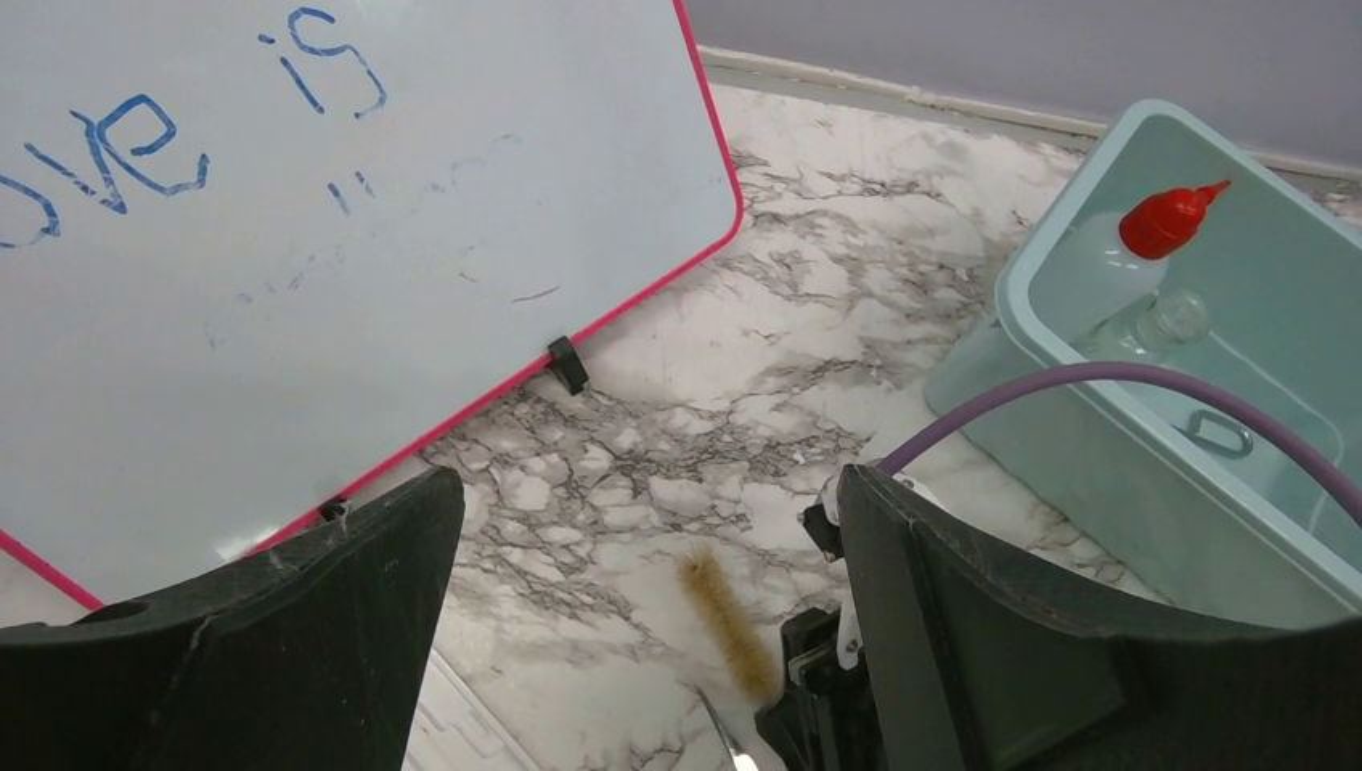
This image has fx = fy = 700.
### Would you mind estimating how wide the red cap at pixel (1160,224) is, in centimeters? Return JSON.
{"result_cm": 2.9}

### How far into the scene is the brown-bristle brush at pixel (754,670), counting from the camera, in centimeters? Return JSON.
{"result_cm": 40.6}

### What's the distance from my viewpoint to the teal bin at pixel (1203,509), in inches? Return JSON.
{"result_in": 14.1}

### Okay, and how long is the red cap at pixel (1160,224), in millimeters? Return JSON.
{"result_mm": 74}

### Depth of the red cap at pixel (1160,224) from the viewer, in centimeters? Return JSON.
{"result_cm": 39.4}

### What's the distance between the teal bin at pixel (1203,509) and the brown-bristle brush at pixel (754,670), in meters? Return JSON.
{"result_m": 0.255}

